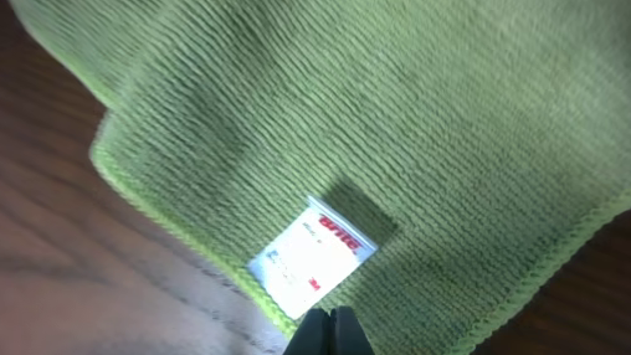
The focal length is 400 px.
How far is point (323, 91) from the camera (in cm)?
10.5
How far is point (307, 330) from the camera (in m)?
0.081
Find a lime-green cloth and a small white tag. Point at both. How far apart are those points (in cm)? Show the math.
Lime-green cloth: at (496, 99), depth: about 9.6 cm
Small white tag: at (319, 250), depth: about 10.6 cm
Offset in the image plane: about 5.7 cm
Depth offset = 10.6 - 9.6 = 1.0 cm
Total distance = sqrt(offset in the image plane^2 + depth offset^2) = sqrt(5.7^2 + 1.0^2) = 5.8 cm
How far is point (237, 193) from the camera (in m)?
0.110
